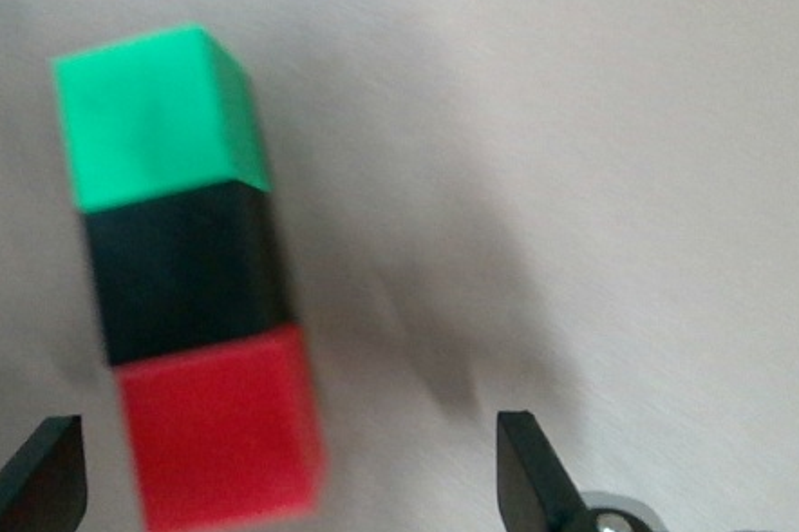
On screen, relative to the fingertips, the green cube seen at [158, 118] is higher.
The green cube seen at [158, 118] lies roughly 0.08 m from the fingertips.
